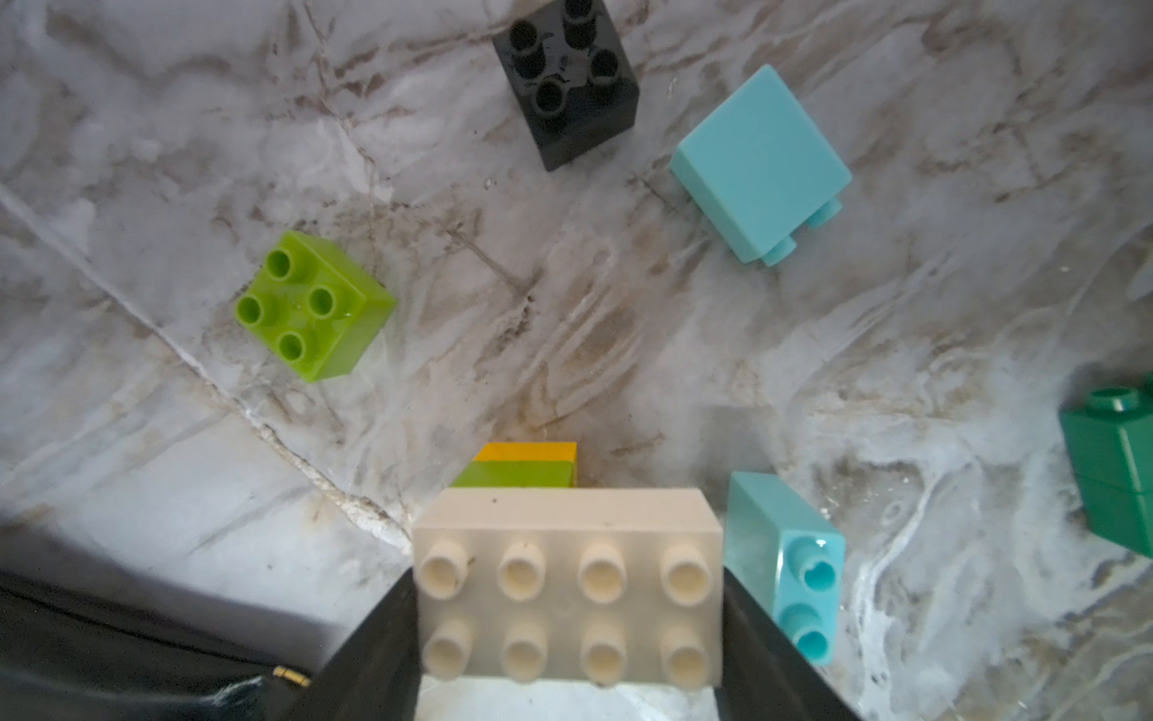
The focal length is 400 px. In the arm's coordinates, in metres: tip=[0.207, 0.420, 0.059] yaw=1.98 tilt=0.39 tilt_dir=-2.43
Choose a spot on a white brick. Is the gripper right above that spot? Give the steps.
White brick: at (565, 530)
Going straight down, the gripper lands at: (570, 589)
Gap right in the picture ≈ 0.000 m
Gap up in the picture ≈ 0.020 m
Picture right, in the arm's axes = (cos(yaw), sin(yaw)) = (cos(1.98), sin(1.98)) = (-0.398, 0.917)
Picture up, in the arm's axes = (-sin(yaw), cos(yaw)) = (-0.917, -0.398)
Move = gap right × picture right + gap up × picture up = 0.000 × (-0.398, 0.917) + 0.020 × (-0.917, -0.398) = (-0.018, -0.008) m
Target = tip + move = (0.207, 0.420) + (-0.018, -0.008) = (0.189, 0.412) m
Distance to move = √((-0.018)² + (-0.008)²) = 0.01970 m
Lined up (within 0.02 m)? 0.01970 < 0.02, so yes
